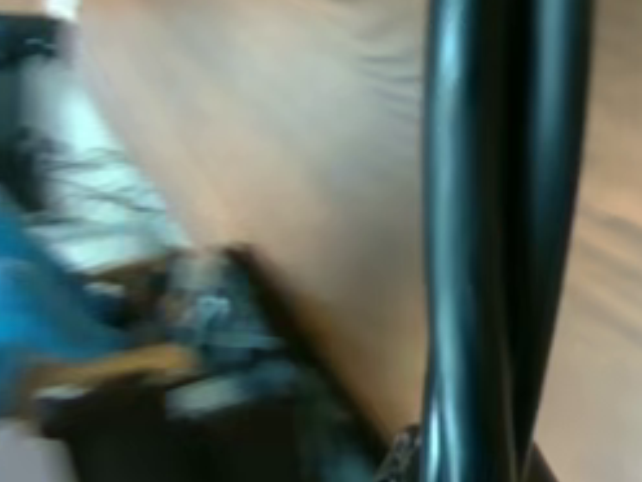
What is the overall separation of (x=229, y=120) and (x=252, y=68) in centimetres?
5.0

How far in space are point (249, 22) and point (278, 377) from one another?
22.2cm

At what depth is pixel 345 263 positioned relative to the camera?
0.48 meters

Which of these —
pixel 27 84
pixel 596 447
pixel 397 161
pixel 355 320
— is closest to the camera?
pixel 596 447

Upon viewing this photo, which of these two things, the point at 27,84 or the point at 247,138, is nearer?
the point at 247,138

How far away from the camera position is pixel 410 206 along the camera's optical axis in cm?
42.3

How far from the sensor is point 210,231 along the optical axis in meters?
0.63

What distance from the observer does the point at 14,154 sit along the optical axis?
116.86 inches

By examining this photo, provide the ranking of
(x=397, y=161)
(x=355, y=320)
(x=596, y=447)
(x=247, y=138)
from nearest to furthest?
(x=596, y=447) < (x=397, y=161) < (x=355, y=320) < (x=247, y=138)

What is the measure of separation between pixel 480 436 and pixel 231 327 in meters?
0.48

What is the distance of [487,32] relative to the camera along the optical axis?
6.9 cm

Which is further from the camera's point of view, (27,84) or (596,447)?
(27,84)

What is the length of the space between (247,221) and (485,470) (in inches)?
20.20

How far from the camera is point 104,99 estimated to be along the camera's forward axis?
0.80 meters

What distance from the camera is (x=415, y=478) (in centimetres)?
8.0

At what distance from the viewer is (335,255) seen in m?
0.49

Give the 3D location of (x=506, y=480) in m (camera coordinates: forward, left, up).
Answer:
(0.072, -0.016, -0.020)

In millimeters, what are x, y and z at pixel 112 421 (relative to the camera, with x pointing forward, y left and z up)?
(414, 91, -80)

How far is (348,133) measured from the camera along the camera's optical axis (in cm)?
46.4

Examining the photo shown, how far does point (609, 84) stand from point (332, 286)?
23.4cm

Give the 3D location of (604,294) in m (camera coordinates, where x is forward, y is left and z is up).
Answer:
(0.321, -0.111, -0.022)

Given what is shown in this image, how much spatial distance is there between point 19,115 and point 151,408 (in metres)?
2.69
